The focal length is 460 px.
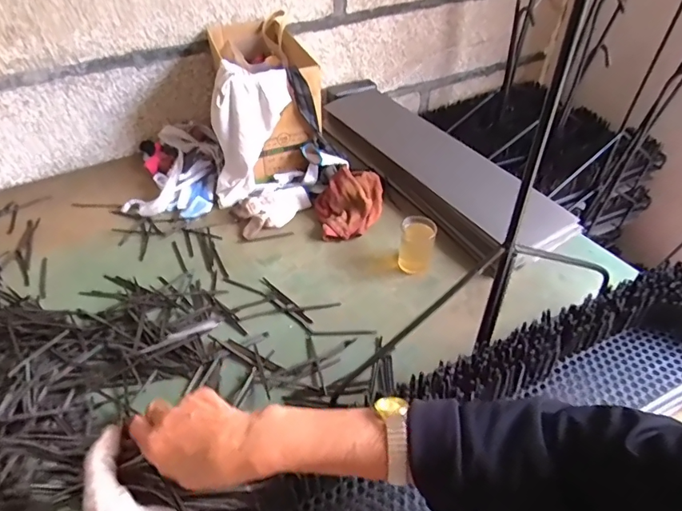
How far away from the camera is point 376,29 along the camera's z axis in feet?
4.13

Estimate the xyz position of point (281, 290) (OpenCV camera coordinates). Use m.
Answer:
(-0.100, 0.058, 0.764)

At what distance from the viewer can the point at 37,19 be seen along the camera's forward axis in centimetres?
85.7

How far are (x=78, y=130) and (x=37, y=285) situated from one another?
42.2cm

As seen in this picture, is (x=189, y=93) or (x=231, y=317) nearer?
(x=231, y=317)

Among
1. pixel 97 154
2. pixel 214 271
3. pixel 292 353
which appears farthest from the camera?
pixel 97 154

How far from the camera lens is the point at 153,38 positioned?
977 mm

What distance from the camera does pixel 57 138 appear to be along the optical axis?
1.00 m

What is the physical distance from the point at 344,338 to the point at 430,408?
13.18 inches

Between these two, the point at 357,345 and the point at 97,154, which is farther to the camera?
the point at 97,154

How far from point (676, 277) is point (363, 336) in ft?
1.33

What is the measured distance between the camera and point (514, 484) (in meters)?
0.33

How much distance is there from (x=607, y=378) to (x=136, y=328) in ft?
2.08

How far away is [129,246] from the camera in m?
0.85

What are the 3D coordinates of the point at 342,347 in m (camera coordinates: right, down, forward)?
(0.001, 0.135, 0.683)

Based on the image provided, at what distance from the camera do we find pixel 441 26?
1.39 m

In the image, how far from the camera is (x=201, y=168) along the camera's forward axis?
98.6 centimetres

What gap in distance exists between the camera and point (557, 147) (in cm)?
135.0

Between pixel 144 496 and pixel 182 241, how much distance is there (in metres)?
0.53

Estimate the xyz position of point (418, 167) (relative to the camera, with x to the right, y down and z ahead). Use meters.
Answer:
(0.161, -0.184, 0.971)

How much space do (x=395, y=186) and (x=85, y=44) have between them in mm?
702

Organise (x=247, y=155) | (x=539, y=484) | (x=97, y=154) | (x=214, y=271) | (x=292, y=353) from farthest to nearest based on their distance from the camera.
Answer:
(x=97, y=154)
(x=247, y=155)
(x=214, y=271)
(x=292, y=353)
(x=539, y=484)
